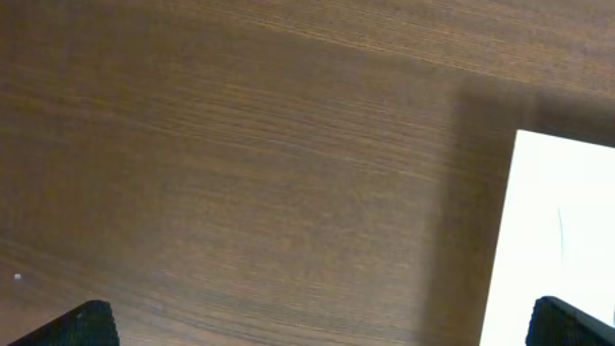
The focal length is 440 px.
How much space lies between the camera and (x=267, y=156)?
384 mm

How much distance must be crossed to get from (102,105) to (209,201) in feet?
0.417

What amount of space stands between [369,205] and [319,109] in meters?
0.094

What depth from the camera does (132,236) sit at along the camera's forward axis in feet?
1.269

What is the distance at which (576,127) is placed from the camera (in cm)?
37.4

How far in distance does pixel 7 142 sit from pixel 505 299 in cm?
45.8

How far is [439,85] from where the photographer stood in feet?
1.248

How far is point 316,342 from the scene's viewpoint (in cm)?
37.7

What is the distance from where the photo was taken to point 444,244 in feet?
1.231

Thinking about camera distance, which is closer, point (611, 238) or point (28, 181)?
point (611, 238)

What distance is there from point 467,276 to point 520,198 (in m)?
0.082

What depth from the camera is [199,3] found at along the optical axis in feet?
1.286

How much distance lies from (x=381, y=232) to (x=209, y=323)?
168mm

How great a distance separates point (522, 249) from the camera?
37.1 centimetres

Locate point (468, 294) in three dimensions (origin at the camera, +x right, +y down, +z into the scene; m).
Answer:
(0.140, 0.105, 0.373)

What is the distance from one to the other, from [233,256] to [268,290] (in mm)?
42

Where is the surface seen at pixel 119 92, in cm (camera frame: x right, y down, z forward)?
(-16.6, -7.2, 39.2)

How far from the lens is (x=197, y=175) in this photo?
38.6cm

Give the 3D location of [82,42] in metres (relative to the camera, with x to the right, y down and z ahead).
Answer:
(-0.200, -0.117, 0.395)
